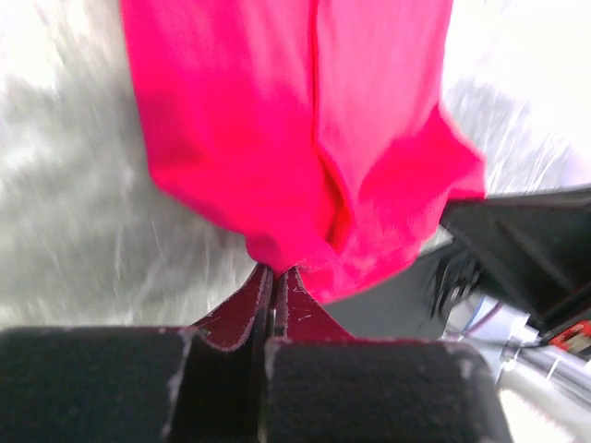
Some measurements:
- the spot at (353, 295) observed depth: 274 mm.
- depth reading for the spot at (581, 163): 552 mm.
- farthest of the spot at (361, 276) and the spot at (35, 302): The spot at (361, 276).
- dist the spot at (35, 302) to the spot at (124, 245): 37 mm.
